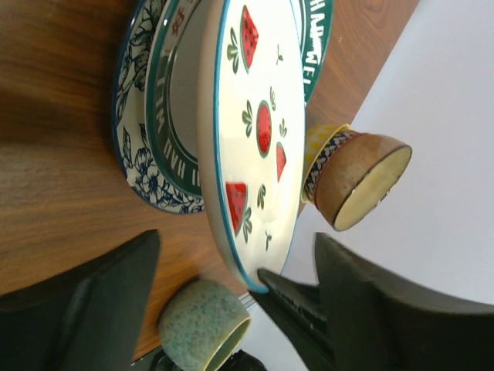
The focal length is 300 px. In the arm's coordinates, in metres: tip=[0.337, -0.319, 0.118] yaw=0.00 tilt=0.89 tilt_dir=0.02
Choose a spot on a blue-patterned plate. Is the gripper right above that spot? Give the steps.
Blue-patterned plate: pixel (147, 181)
Where the gripper would land: (131, 164)
Gap right in the picture ≈ 0.007 m
Gap up in the picture ≈ -0.022 m
Picture right, in the arm's axes = (cos(yaw), sin(yaw)) = (cos(0.00), sin(0.00)) = (1.000, 0.000)
Picture up, in the arm's axes = (-sin(yaw), cos(yaw)) = (0.000, 1.000)
Move = gap right × picture right + gap up × picture up = 0.007 × (1.000, 0.000) + (-0.022) × (0.000, 1.000) = (0.007, -0.022) m
Target = tip + move = (0.337, -0.319) + (0.007, -0.022) = (0.344, -0.341) m
Distance to move = √(0.007² + (-0.022)²) = 0.023 m
Lined up (within 0.02 m)? 0.023 ≥ 0.02, so no
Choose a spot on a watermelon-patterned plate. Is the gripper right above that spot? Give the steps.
Watermelon-patterned plate: pixel (251, 107)
Where the gripper would land: (131, 164)
Gap right in the picture ≈ 0.056 m
Gap up in the picture ≈ 0.031 m
Picture right, in the arm's axes = (cos(yaw), sin(yaw)) = (cos(0.00), sin(0.00)) = (1.000, 0.000)
Picture up, in the arm's axes = (-sin(yaw), cos(yaw)) = (0.000, 1.000)
Move = gap right × picture right + gap up × picture up = 0.056 × (1.000, 0.000) + 0.031 × (0.000, 1.000) = (0.056, 0.031) m
Target = tip + move = (0.337, -0.319) + (0.056, 0.031) = (0.393, -0.288) m
Distance to move = √(0.056² + 0.031²) = 0.064 m
Lined up (within 0.02 m)? 0.064 ≥ 0.02, so no
